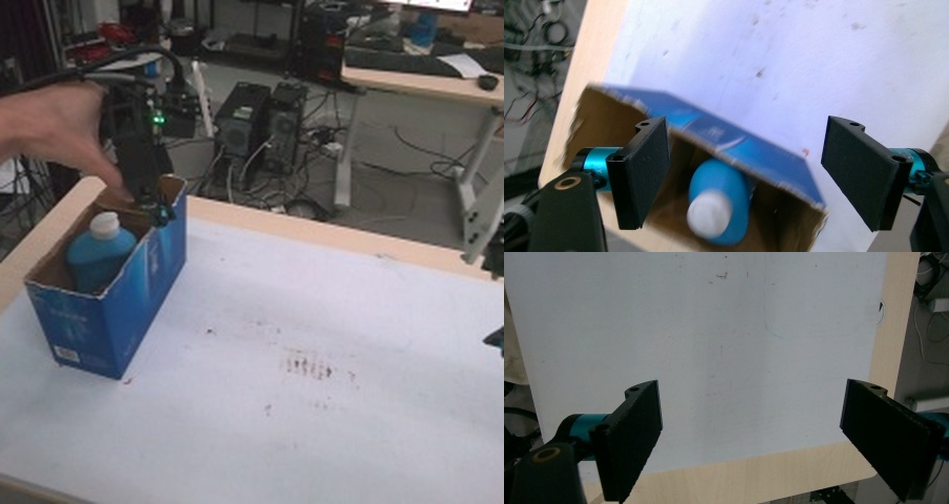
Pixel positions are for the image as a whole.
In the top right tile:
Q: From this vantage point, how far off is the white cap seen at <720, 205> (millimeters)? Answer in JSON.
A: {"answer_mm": 175}
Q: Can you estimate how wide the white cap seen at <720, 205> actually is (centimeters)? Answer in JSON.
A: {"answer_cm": 3}
